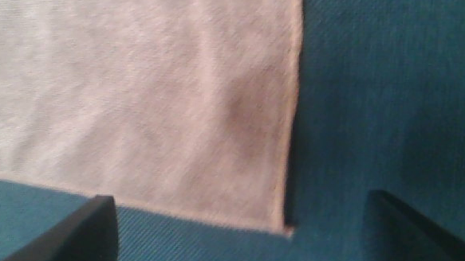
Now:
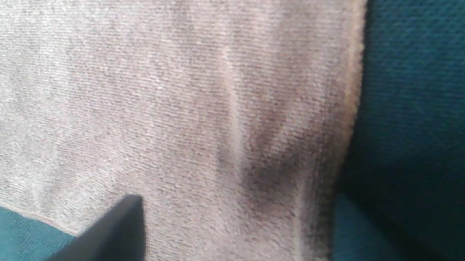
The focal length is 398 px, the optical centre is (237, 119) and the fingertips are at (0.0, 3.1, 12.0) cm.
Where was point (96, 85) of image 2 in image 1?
[77, 40]
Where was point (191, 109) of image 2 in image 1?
[167, 50]
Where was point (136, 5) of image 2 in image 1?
out of view
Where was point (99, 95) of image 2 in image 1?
[80, 49]
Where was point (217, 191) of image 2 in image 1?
[187, 120]
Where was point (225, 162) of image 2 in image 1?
[195, 92]
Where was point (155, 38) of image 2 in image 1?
out of view
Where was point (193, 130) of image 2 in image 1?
[167, 69]
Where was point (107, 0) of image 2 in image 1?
out of view
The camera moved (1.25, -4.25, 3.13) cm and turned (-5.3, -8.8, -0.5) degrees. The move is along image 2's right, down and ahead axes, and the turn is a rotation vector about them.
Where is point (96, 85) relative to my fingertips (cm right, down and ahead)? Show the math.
Match in image 1: (77, 40)
Lens distortion: small
Corrected for the turn = (77, 40) rotated by (5.3, 8.8, 0.5) degrees = (143, 5)
Disparity in y = 5 − 85 = -80 px
Pixels from centre = 5 − 119 = -114 px
Depth = (focal length × move down − pixels from centre × move ahead) / disparity = (398 × (-4.25) − (-114) × 3.13) / (-80) = (-1691.5 − (-356.82)) / (-80) = -1334.68 / (-80) = 16.7 cm
Right of the camera = (x − centre x) × depth / focal length = (96 − 237) × 16.7 / 398 = -5.9 cm
Down from the camera = (y − centre y) × depth / focal length = (85 − 119) × 16.7 / 398 = -1.4 cm
From the fingertips = (right, down, depth) − fingertips = (-5.9, -1.4, 16.7) − (0.0, 3.1, 12.0) = (-5.9, -4.5, 4.7) cm
Between the fingers? no
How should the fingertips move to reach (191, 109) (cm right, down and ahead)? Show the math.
Match in image 1: (167, 50)
Lens distortion: small
Corrected for the turn = (167, 50) rotated by (5.3, 8.8, 0.5) degrees = (229, 12)
Disparity in y = 12 − 109 = -97 px
Pixels from centre = 12 − 119 = -107 px
Depth = (focal length × move down − pixels from centre × move ahead) / disparity = (398 × (-4.25) − (-107) × 3.13) / (-97) = (-1691.5 − (-334.91)) / (-97) = -1356.59 / (-97) = 14.0 cm
Right of the camera = (x − centre x) × depth / focal length = (191 − 237) × 14.0 / 398 = -1.6 cm
Down from the camera = (y − centre y) × depth / focal length = (109 − 119) × 14.0 / 398 = -0.4 cm
From the fingertips = (right, down, depth) − fingertips = (-1.6, -0.4, 14.0) − (0.0, 3.1, 12.0) = (-1.6, -3.5, 2.0) cm
Between the fingers? no
